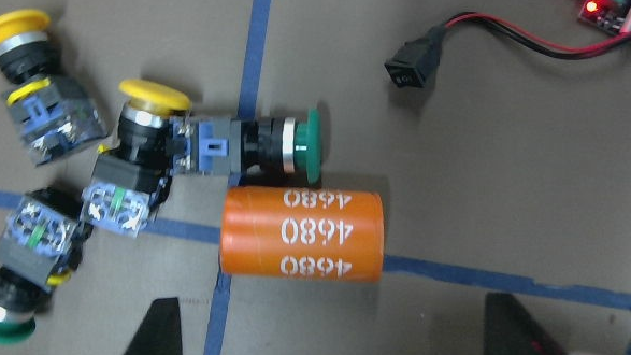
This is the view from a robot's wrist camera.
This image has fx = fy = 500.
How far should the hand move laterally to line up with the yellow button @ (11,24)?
158 mm left
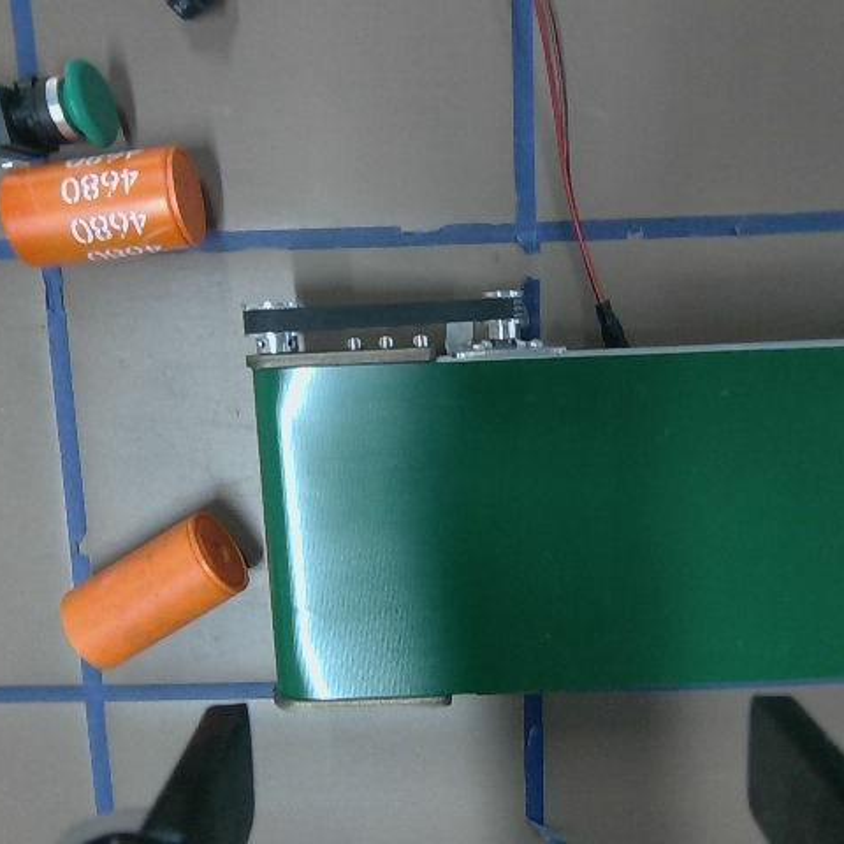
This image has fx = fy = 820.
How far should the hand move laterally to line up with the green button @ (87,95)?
167 mm left
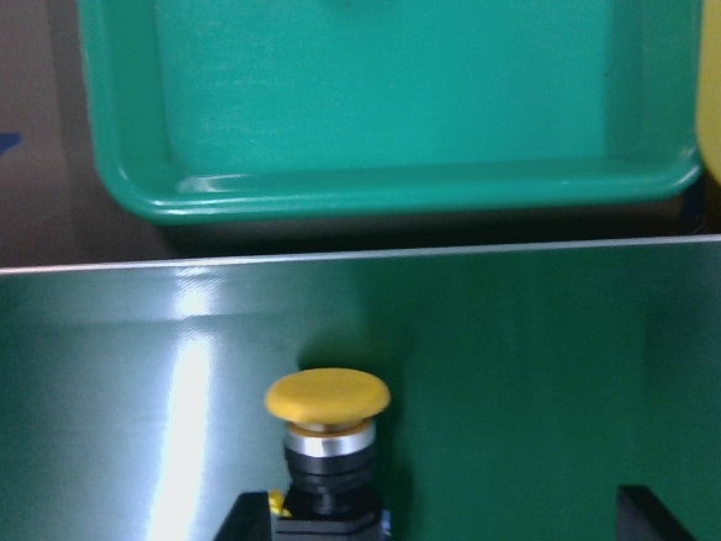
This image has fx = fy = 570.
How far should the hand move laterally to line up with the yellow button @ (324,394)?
33 mm left
